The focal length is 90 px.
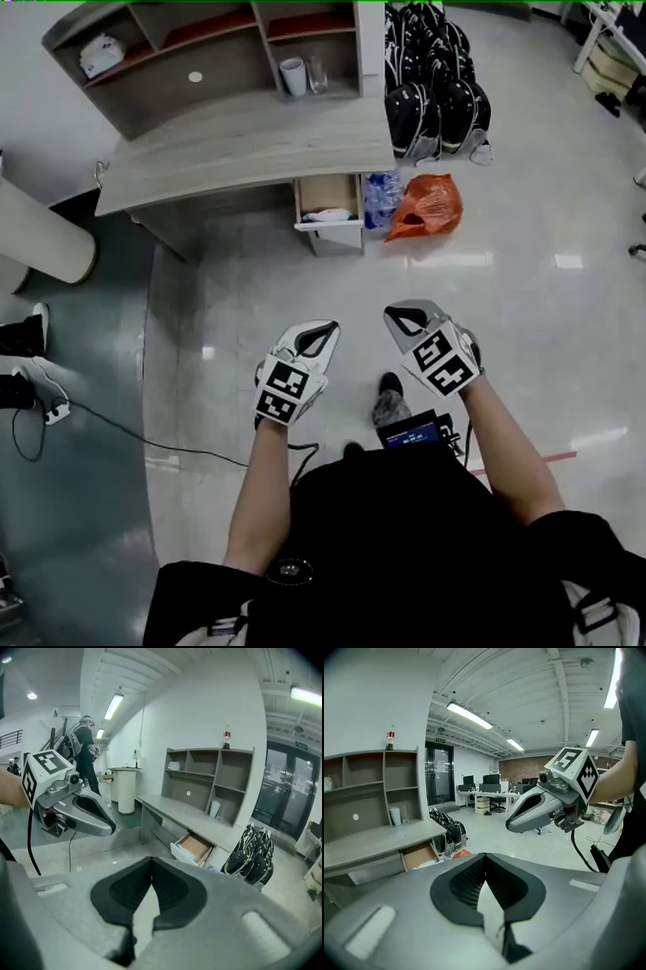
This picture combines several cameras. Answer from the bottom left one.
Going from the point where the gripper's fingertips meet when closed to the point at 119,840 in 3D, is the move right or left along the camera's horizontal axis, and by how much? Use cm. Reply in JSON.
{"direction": "left", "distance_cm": 53.3}

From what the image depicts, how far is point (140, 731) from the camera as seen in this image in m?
1.65

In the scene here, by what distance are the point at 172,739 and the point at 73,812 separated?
1.41 meters

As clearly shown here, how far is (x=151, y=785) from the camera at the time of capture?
1.60 meters

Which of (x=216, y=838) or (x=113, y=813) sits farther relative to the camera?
(x=113, y=813)

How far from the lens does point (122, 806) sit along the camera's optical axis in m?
1.52

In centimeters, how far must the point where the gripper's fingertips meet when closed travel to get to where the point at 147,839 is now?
133.4

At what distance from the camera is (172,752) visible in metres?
1.01

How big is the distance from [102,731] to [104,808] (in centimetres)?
461.7

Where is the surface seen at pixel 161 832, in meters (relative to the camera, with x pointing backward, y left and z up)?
(-1.223, -0.006, -0.310)

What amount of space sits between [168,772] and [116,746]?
3111 millimetres

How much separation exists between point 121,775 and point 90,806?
1.39 meters

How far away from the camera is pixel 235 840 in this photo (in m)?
0.49

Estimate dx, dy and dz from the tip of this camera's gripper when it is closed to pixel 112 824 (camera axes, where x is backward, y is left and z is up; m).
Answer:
(-0.044, 0.067, 0.027)

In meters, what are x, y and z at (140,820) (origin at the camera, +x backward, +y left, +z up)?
(-1.457, 0.320, -0.174)

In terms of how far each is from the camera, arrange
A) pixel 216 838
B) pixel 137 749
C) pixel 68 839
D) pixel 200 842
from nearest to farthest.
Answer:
1. pixel 216 838
2. pixel 200 842
3. pixel 68 839
4. pixel 137 749

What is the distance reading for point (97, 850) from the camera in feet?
3.28

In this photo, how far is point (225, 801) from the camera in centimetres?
77.4

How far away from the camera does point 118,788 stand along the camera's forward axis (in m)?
1.46

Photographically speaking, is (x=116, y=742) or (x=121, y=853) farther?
(x=116, y=742)

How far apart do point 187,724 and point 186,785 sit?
75.2 centimetres

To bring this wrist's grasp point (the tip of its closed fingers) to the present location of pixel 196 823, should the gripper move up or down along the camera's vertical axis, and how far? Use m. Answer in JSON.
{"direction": "down", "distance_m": 0.047}

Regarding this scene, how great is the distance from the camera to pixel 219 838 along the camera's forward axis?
19.62 inches

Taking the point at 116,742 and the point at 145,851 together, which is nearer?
the point at 145,851

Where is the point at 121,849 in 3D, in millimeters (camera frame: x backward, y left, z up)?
(-1173, 533, -560)

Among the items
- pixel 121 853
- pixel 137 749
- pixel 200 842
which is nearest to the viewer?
pixel 200 842

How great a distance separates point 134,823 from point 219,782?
1157mm
